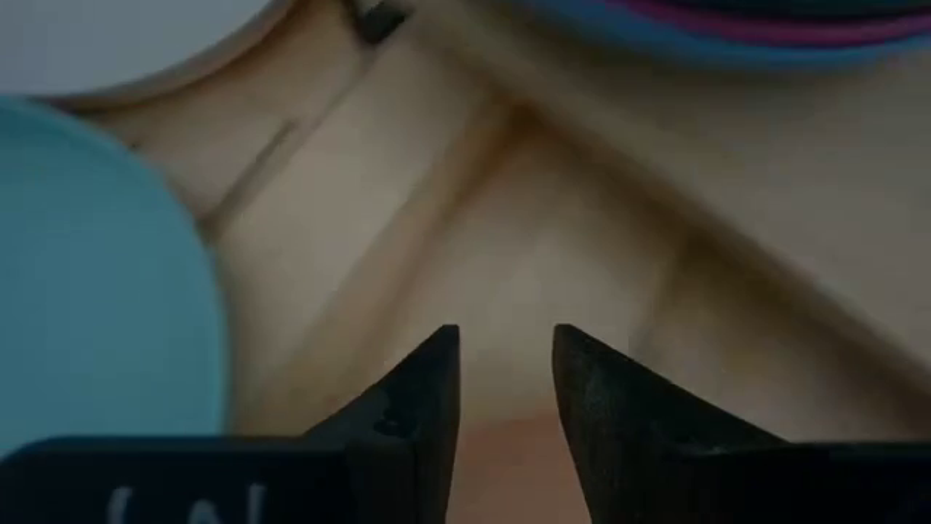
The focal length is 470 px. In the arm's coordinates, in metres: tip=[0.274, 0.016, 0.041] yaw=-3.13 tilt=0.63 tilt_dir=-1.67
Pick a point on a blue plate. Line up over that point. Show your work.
Blue plate: pixel (114, 329)
Going straight down, the gripper lands at: (486, 365)
Gap right in the image ≈ -0.121 m
Gap up in the image ≈ 0.009 m
Image right, in the arm's axes = (cos(yaw), sin(yaw)) = (cos(-3.13), sin(-3.13)) = (-1.000, -0.012)
Image up, in the arm's axes = (-sin(yaw), cos(yaw)) = (0.012, -1.000)
Move = gap right × image right + gap up × image up = -0.121 × (-1.000, -0.012) + 0.009 × (0.012, -1.000) = (0.121, -0.008) m
Target = tip + move = (0.274, 0.016) + (0.121, -0.008) = (0.395, 0.008) m
Length of the move = √(0.121² + (-0.008)²) = 0.121 m
Lined up before moving (within 0.02 m)? 0.121 ≥ 0.02, so no
